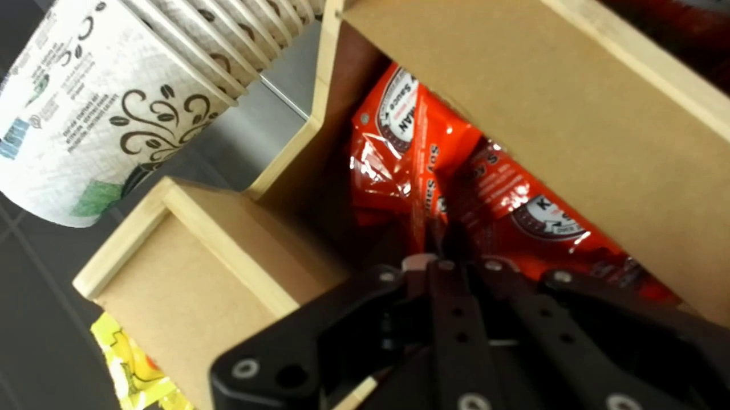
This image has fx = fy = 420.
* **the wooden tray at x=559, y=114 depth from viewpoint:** 12.0 cm.
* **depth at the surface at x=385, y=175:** 18.6 cm.
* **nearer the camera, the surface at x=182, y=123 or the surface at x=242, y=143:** The surface at x=182, y=123.
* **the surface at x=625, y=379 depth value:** 7.4 cm.
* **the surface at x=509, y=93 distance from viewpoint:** 12.4 cm.
